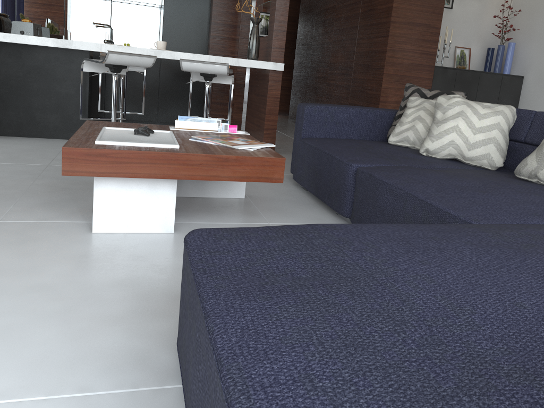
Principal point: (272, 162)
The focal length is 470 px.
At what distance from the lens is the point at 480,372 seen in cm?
57

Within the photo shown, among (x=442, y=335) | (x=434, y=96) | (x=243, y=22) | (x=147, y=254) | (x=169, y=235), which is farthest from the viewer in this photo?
(x=243, y=22)

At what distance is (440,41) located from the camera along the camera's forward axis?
4.89 metres

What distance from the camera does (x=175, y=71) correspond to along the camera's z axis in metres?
5.12

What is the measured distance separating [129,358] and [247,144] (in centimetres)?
108

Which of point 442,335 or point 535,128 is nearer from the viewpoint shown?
point 442,335

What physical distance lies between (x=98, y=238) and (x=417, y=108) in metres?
1.89

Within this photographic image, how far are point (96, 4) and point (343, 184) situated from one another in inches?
173

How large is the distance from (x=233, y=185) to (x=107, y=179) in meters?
0.81

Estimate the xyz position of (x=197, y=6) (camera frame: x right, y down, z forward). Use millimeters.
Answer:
(-797, -1677, 5044)

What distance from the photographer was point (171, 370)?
3.34ft

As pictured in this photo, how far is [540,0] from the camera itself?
4.91 m

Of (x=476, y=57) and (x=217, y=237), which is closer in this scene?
(x=217, y=237)

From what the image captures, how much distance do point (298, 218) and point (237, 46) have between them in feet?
10.8

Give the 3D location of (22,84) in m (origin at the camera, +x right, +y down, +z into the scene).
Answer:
(-1.88, -0.58, 3.54)

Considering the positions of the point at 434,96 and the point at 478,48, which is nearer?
the point at 434,96

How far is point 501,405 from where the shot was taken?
514mm

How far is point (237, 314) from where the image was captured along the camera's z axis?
0.68 m

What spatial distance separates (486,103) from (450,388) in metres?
2.18

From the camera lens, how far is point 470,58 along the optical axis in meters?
5.27

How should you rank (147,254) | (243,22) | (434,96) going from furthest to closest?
(243,22)
(434,96)
(147,254)

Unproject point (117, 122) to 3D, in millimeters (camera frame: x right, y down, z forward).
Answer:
(-777, -196, 2355)

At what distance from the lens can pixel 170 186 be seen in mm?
1815
